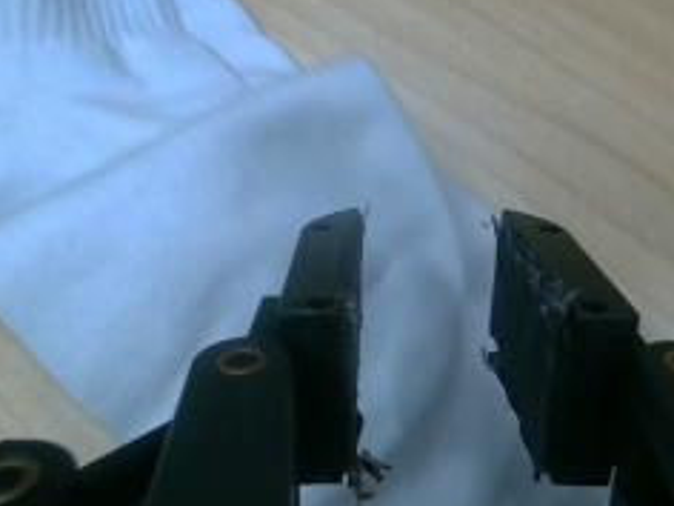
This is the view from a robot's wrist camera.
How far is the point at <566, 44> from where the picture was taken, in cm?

16.2 centimetres.

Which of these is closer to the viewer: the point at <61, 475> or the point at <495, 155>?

The point at <61, 475>.

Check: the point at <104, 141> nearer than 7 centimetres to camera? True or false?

False.

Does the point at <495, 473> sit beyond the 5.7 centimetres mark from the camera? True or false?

True.

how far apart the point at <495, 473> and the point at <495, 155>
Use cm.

7.5 centimetres.

